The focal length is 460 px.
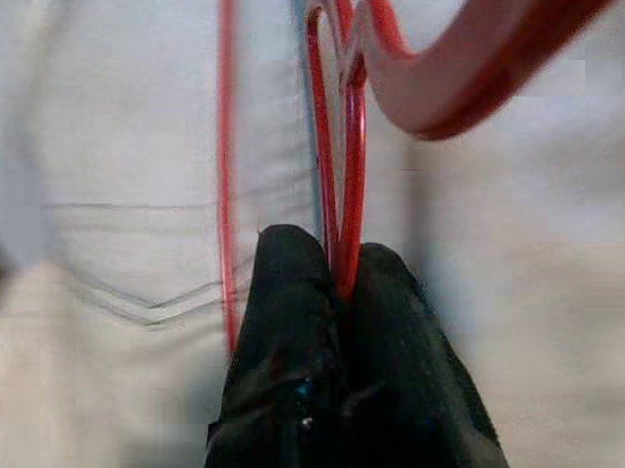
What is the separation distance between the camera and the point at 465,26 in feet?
0.195

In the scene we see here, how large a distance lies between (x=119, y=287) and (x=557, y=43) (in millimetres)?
243

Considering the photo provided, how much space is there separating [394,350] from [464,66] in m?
0.038

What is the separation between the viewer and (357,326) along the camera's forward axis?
7.0cm

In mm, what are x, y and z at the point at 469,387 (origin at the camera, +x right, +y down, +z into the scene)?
(21, 21, 63)

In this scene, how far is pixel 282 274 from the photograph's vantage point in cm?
7.1

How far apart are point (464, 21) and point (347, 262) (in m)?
0.040

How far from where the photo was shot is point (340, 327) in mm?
73

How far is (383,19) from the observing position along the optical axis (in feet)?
0.237

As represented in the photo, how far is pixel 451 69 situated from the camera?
6.2cm

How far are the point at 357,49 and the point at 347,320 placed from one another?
0.043 meters

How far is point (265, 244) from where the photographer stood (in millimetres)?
83

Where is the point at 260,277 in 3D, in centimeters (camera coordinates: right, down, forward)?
(-0.8, 0.7, 7.4)

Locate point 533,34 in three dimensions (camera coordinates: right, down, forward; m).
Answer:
(0.024, -0.022, 0.052)

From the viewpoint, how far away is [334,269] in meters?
0.080

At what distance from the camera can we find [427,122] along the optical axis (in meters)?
0.068
